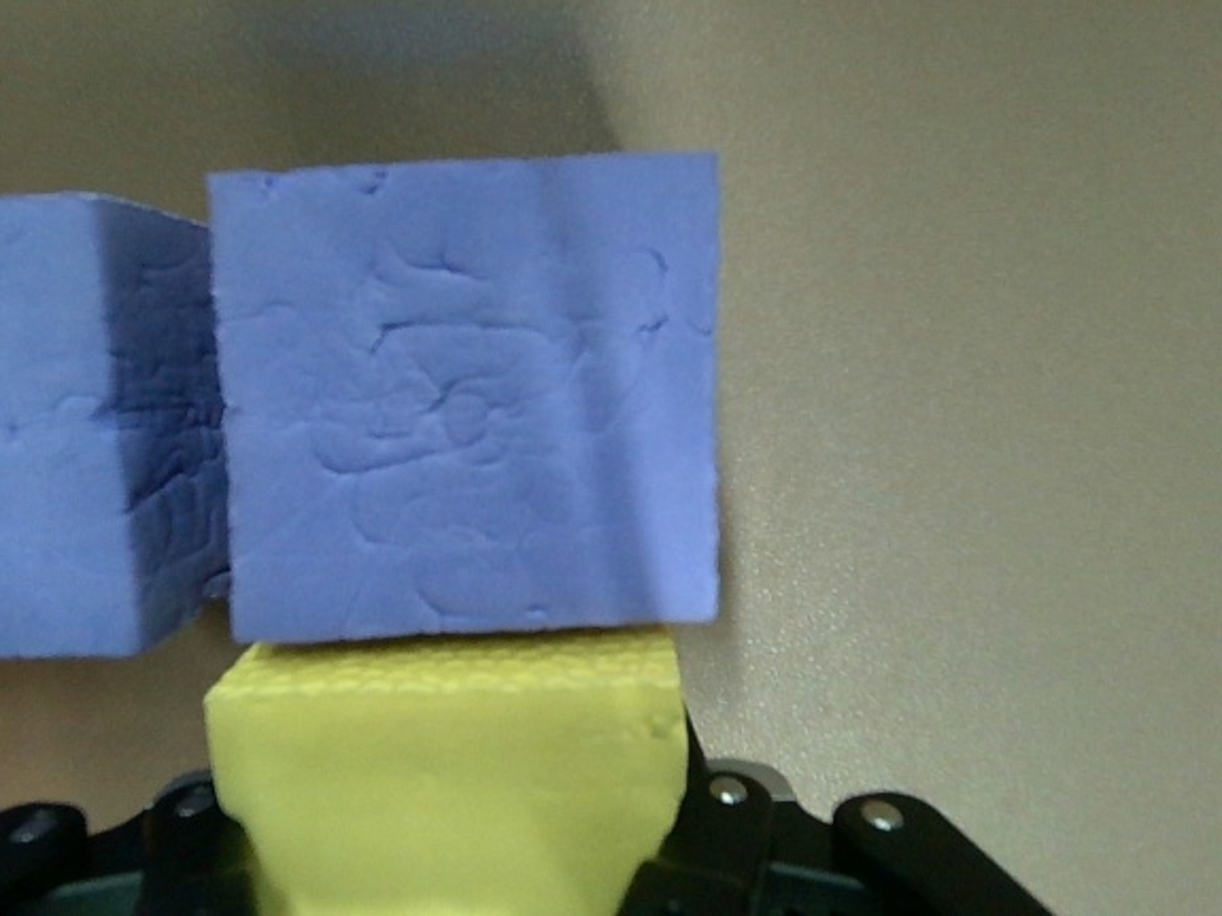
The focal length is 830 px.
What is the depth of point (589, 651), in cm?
10.9
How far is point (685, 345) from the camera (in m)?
0.100
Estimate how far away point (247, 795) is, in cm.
10.3
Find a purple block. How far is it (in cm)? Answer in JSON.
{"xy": [468, 347], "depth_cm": 10.1}
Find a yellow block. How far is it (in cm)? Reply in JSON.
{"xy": [464, 776], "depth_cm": 10.2}
